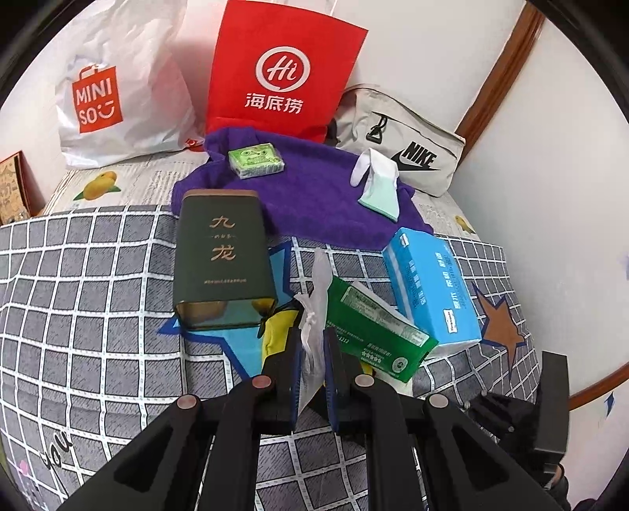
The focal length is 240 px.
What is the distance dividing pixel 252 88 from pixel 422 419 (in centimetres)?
43.9

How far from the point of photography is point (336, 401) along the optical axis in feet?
0.240

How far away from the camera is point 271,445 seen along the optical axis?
0.159m

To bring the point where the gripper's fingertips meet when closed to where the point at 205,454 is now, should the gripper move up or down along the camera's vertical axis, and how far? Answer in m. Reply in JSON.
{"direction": "down", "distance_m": 0.024}

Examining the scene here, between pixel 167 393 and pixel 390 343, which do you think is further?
pixel 390 343

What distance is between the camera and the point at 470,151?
0.587m

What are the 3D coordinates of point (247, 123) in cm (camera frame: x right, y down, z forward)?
(-11.0, -26.1, 35.3)

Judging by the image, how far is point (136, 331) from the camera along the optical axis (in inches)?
6.68

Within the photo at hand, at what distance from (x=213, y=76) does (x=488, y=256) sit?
25.06 inches

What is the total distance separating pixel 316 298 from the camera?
0.489ft

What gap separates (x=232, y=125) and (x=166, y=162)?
5.17 inches

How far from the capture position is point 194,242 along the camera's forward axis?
175 millimetres

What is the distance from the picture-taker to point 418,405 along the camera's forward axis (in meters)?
0.070

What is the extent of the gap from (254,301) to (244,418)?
0.376 ft

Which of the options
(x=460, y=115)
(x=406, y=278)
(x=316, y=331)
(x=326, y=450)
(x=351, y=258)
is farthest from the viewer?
(x=460, y=115)

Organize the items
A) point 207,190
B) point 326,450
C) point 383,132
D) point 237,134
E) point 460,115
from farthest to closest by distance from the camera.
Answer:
point 460,115 > point 383,132 > point 237,134 > point 207,190 > point 326,450

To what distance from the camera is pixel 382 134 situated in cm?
40.3

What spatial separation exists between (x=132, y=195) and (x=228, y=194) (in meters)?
0.169

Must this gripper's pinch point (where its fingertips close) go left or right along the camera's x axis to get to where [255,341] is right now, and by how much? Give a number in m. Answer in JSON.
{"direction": "left", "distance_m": 0.050}

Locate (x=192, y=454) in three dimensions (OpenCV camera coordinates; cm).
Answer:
(-3.4, 5.3, 4.9)

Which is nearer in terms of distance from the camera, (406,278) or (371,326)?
(371,326)

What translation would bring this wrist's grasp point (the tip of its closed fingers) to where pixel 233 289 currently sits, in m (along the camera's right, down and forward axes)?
(-0.054, -0.023, 0.035)

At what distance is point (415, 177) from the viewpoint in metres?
0.465

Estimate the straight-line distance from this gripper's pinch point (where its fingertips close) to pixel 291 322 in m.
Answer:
0.077

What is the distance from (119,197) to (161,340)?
0.215 metres

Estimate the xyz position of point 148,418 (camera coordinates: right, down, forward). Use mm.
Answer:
(-129, 116, 134)

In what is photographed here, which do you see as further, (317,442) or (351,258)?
(351,258)
